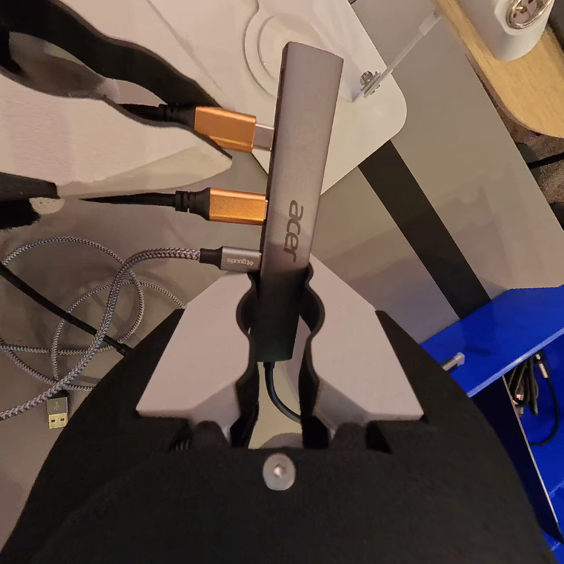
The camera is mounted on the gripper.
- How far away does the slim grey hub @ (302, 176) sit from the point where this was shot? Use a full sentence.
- From the lens, the slim grey hub @ (302, 176) is about 10.3 cm away.
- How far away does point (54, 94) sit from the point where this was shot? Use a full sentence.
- From the lens, point (54, 94) is about 6.7 cm away.
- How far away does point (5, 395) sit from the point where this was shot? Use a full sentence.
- From the lens, point (5, 395) is about 20.8 cm away.
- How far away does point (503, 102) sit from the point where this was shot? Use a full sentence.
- From the lens, point (503, 102) is about 12.7 cm away.
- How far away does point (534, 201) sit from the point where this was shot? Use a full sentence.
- From the lens, point (534, 201) is about 33.9 cm away.
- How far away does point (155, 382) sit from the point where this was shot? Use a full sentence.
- From the lens, point (155, 382) is about 6.9 cm away.
